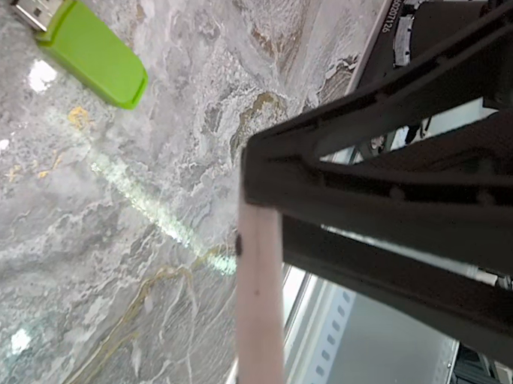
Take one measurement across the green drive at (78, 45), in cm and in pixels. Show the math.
True size: about 2.0 cm
Endpoints: (60, 66), (101, 20)
Size in the image = sqrt((101 - 60)^2 + (66 - 20)^2) = 62 px
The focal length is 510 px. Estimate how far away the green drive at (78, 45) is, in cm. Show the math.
Depth = focal length * true size / size in the image = 510 * 2.0 / 62 = 16.5 cm
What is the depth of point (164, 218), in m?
0.223
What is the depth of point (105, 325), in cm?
20.3
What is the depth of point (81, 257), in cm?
19.0
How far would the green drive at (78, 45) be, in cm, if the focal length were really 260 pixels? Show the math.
Depth = focal length * true size / size in the image = 260 * 2.0 / 62 = 8.4 cm
